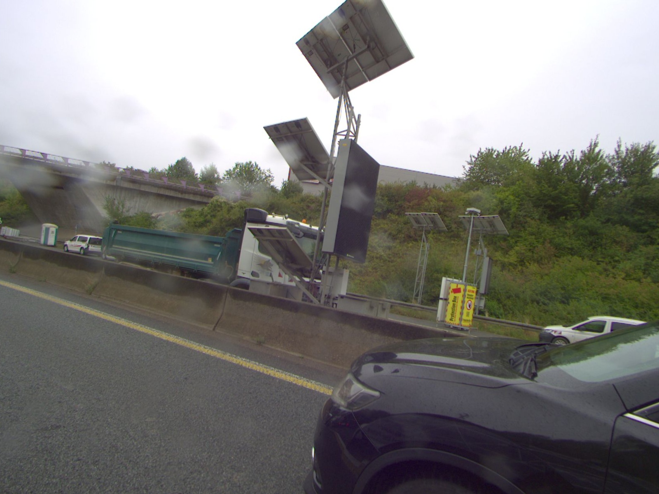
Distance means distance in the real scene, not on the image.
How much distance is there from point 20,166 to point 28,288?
1990 inches

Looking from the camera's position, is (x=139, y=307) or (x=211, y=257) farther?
(x=211, y=257)

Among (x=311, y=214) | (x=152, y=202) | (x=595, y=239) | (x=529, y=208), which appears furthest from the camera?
(x=152, y=202)

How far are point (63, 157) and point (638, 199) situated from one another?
2277 inches

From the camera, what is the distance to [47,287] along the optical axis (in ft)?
30.8

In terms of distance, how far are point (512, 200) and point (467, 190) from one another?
11626 mm

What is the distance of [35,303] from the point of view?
24.3 ft

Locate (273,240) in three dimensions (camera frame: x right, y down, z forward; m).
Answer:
(-1.18, -0.13, 8.52)

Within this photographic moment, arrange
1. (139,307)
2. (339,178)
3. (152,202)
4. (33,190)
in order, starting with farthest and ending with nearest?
1. (33,190)
2. (152,202)
3. (139,307)
4. (339,178)

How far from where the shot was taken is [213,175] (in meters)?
68.6

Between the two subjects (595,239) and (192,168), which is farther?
(192,168)

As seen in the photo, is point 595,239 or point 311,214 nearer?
point 595,239

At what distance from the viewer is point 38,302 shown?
7512 mm

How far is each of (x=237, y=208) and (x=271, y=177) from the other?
84.6 feet

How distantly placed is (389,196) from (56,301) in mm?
36949

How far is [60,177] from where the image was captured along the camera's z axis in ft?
168

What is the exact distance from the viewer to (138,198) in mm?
50445

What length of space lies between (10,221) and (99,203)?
2183 centimetres

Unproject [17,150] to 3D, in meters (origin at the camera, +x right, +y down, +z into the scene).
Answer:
(-37.10, -11.11, 48.31)

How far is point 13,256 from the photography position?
11.7 m

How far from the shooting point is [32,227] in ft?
190

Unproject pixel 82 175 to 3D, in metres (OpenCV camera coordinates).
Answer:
(-29.75, -8.25, 48.77)

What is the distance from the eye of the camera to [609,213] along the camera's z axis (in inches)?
1185
